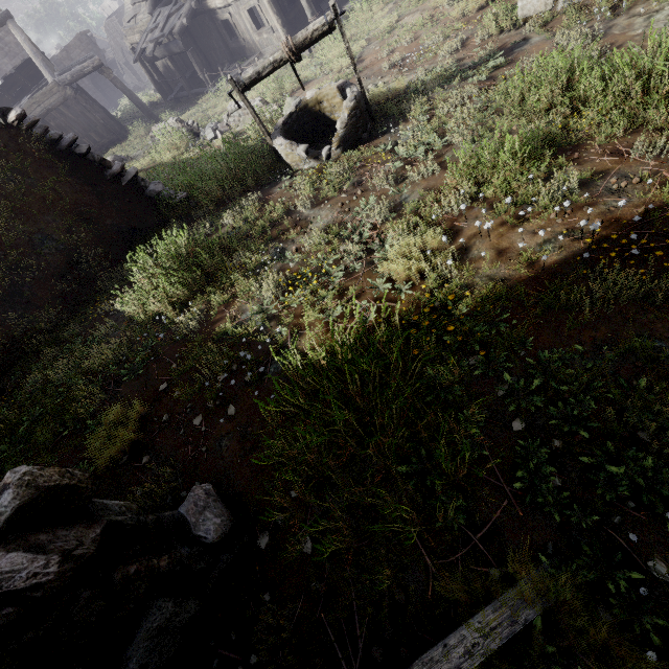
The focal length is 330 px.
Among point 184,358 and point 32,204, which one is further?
point 32,204

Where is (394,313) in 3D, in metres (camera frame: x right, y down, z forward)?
(0.63, -0.22, 3.51)

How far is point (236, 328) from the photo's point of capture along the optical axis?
13.1ft

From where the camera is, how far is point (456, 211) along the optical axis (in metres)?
3.94

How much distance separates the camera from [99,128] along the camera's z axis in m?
18.8

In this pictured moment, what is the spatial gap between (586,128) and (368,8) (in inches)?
572

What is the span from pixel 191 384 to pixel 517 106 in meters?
5.79

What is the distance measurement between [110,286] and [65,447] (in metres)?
3.44

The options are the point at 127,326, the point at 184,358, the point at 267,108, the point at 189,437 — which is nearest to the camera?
the point at 189,437

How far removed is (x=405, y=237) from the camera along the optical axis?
4180 millimetres

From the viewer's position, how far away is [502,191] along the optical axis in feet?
12.6

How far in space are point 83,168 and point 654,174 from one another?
28.0 feet

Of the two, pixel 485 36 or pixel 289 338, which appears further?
pixel 485 36

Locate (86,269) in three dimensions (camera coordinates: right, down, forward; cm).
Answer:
(-455, -120, 613)

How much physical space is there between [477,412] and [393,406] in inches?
23.0

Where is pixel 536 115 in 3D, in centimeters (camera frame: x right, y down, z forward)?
(278, -301, 459)

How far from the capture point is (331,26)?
222 inches

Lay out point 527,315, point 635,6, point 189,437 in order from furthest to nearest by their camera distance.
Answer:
point 635,6 → point 189,437 → point 527,315

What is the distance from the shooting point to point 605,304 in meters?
2.40

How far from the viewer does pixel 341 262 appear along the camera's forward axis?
14.1ft

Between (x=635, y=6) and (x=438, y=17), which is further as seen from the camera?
(x=438, y=17)

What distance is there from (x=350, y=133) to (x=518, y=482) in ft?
21.2

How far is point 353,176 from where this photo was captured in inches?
230
